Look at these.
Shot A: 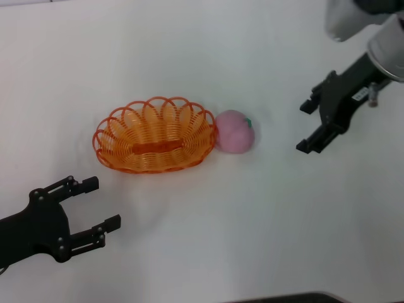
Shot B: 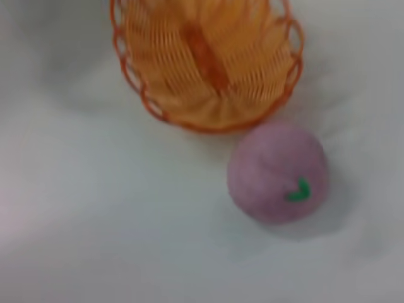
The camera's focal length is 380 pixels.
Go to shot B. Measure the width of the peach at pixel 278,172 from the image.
Approx. 61 millimetres
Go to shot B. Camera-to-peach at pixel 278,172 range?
Approx. 219 millimetres
